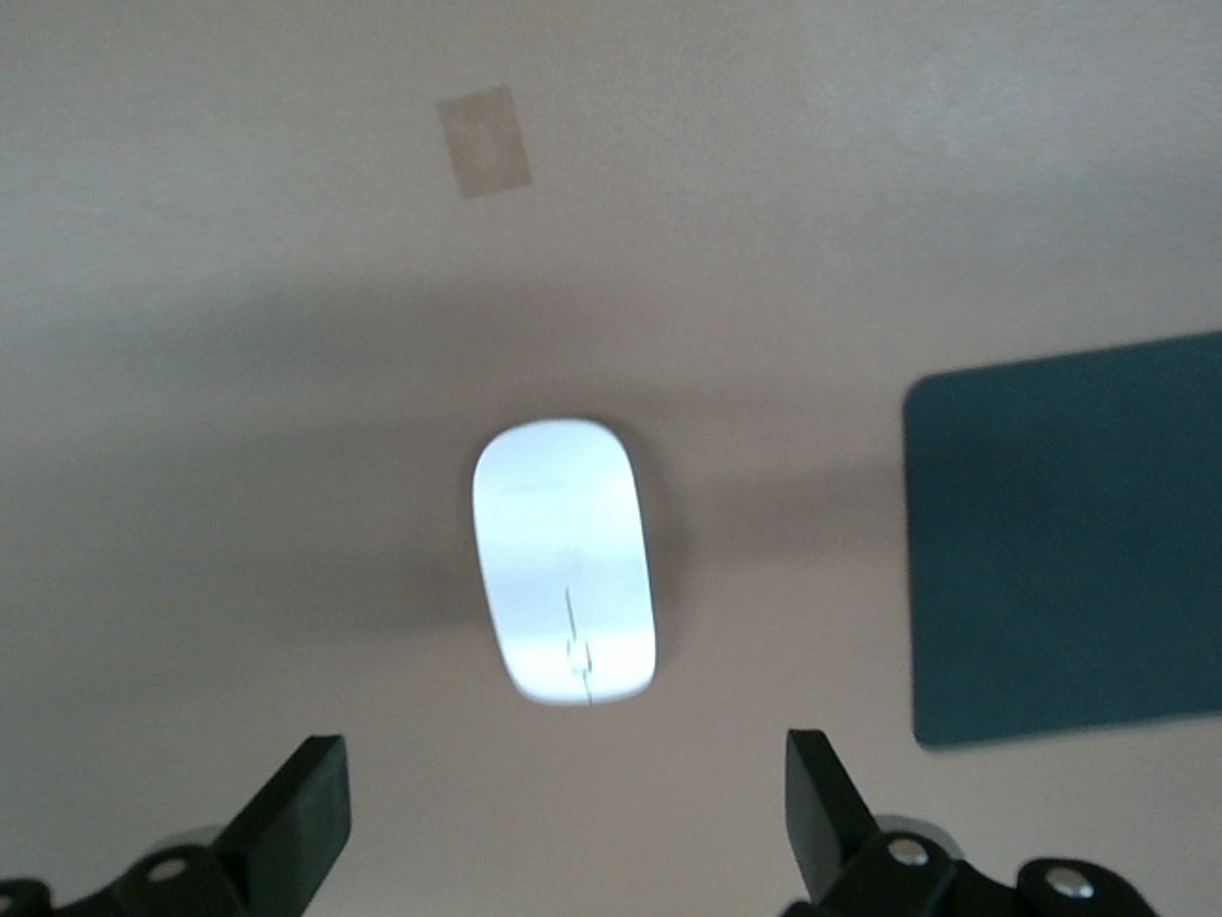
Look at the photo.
Is the mouse's width under 9 centimeters? (Y/N) Y
Can you tell how far the mouse is from the camera? Measure in centimetres. Number only. 25.8
